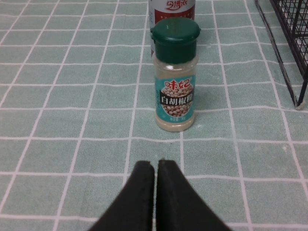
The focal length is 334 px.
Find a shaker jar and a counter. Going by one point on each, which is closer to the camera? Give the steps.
Shaker jar: pixel (174, 75), depth ≈ 27.0 cm
Counter: pixel (20, 119), depth ≈ 33.9 cm
Compare the depths: 27.0 < 33.9
Answer: shaker jar
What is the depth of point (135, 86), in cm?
36.7
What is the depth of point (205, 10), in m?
0.484
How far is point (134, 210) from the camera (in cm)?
8.2
